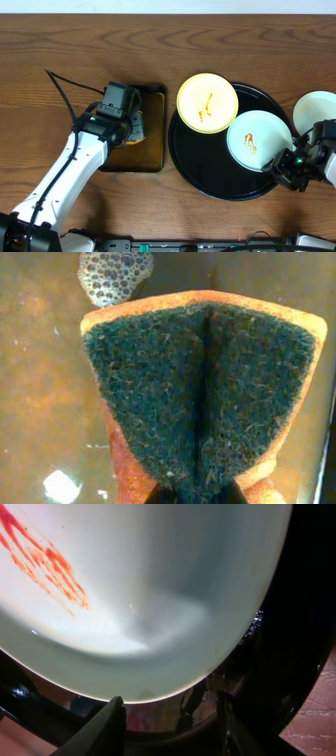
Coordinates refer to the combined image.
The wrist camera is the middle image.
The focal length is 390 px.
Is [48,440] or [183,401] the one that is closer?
[183,401]

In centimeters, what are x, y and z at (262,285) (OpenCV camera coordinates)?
(4.6, -4.5, 18.6)

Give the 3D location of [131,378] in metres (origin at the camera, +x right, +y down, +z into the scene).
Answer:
(-0.008, 0.000, 0.085)

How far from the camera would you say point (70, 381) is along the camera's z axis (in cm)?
18.5

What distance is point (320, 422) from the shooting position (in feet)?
0.646

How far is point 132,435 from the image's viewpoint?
0.280 feet

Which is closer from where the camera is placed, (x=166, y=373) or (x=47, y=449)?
(x=166, y=373)

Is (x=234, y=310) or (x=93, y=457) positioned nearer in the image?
(x=234, y=310)

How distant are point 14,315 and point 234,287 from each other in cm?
10.3

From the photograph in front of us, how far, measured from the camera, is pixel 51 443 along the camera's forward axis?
0.188 m

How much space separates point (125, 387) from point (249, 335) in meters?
0.029

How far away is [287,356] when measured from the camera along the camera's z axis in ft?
0.273

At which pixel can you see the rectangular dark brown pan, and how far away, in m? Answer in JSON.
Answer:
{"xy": [36, 378], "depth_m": 0.184}

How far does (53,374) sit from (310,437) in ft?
0.428

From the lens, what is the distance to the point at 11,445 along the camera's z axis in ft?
0.613

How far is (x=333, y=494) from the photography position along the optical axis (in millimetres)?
191

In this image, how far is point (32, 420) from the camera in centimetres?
18.6

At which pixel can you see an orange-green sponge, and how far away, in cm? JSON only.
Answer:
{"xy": [198, 397], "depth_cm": 8.8}

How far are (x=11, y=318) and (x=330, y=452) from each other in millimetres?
167
